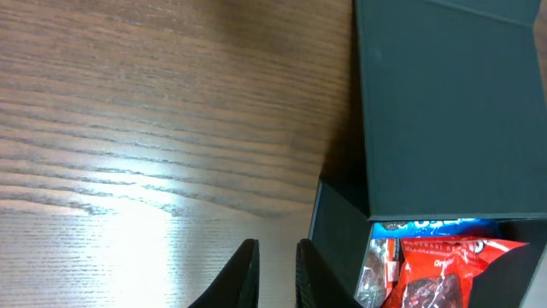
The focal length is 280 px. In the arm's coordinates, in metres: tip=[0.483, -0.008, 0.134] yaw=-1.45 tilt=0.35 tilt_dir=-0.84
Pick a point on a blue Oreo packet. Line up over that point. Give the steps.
Blue Oreo packet: pixel (475, 227)
Going straight down, the gripper lands at: (225, 152)
Offset right in the picture ≈ 0.239 m
Offset up in the picture ≈ -0.081 m
Picture right, in the arm's axes = (cos(yaw), sin(yaw)) = (cos(-1.45), sin(-1.45)) = (0.121, -0.993)
Picture up, in the arm's axes = (-sin(yaw), cos(yaw)) = (0.993, 0.121)
Move = offset right * picture right + offset up * picture up = 0.239 * (0.121, -0.993) + (-0.081) * (0.993, 0.121) = (-0.052, -0.247) m
Target = tip + move = (0.483, -0.008) + (-0.052, -0.247) = (0.431, -0.255) m
Length of the move = sqrt((-0.052)^2 + (-0.247)^2) = 0.252 m
Lined up already (within 0.02 m)? 0.252 >= 0.02, so no
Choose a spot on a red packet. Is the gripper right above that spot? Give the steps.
Red packet: pixel (449, 259)
Going straight down, the gripper lands at: (225, 152)
Offset right in the picture ≈ 0.208 m
Offset up in the picture ≈ -0.111 m
Picture right, in the arm's axes = (cos(yaw), sin(yaw)) = (cos(-1.45), sin(-1.45)) = (0.121, -0.993)
Picture up, in the arm's axes = (-sin(yaw), cos(yaw)) = (0.993, 0.121)
Move = offset right * picture right + offset up * picture up = 0.208 * (0.121, -0.993) + (-0.111) * (0.993, 0.121) = (-0.085, -0.220) m
Target = tip + move = (0.483, -0.008) + (-0.085, -0.220) = (0.398, -0.228) m
Length of the move = sqrt((-0.085)^2 + (-0.220)^2) = 0.236 m
Lined up (within 0.02 m)? 0.236 >= 0.02, so no
